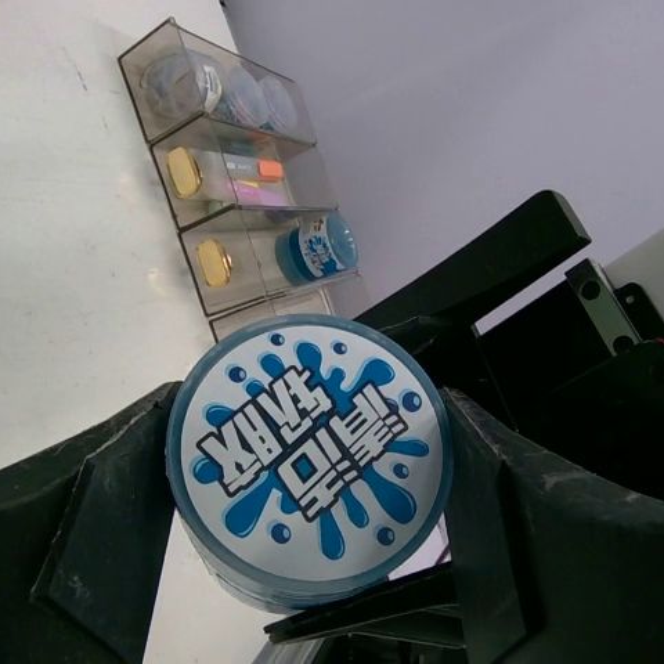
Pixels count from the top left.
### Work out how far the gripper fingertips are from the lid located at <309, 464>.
3.4 cm

